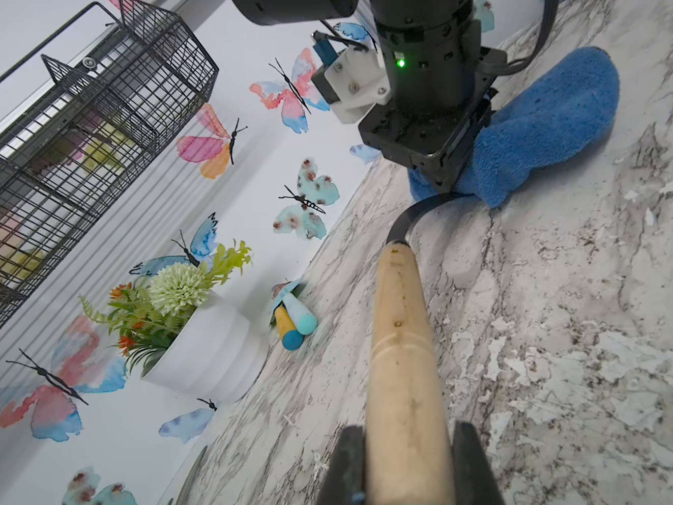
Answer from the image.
Of the spot at [303, 124] and the spot at [463, 170], which sits deeper in the scene? Format: JSON -> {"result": "spot at [303, 124]"}
What's the camera depth reading for the spot at [156, 178]? [cm] Format: JSON -> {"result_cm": 57.6}
Given 100 cm, is the spot at [221, 448] nearer the camera than that? Format: JSON -> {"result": true}
Depth reading at the spot at [612, 270]? [cm] Format: JSON -> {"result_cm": 16.7}
which is deeper the spot at [580, 408] or the spot at [45, 303]
Format: JSON -> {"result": "spot at [45, 303]"}
Work out how far the spot at [303, 124] is from the spot at [221, 448]. [cm] Format: JSON -> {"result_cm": 49.9}
